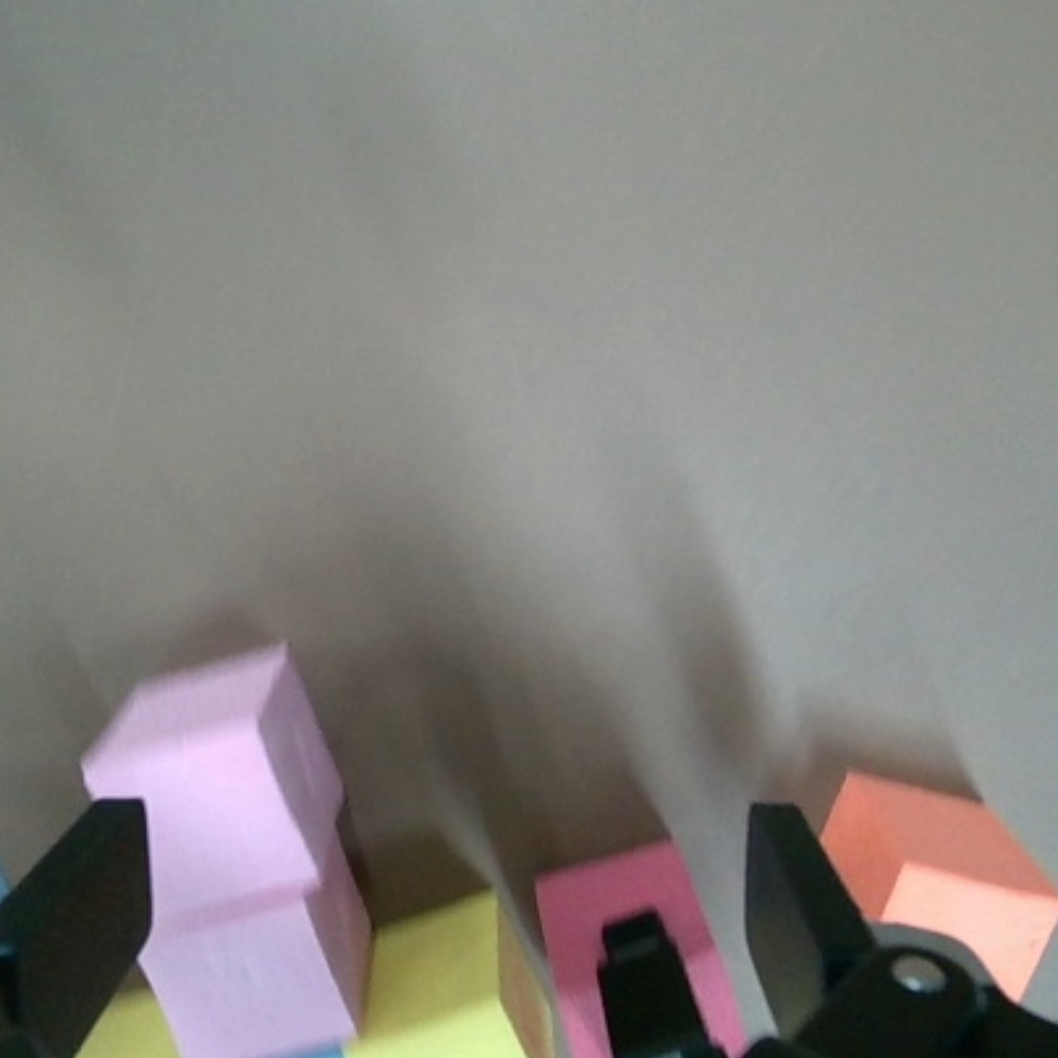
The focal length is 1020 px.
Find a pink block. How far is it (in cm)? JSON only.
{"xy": [221, 747], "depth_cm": 32.4}
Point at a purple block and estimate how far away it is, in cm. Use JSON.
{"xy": [260, 978], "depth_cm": 34.4}
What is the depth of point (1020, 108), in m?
0.340
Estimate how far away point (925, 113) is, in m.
0.339
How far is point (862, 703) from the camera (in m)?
0.393
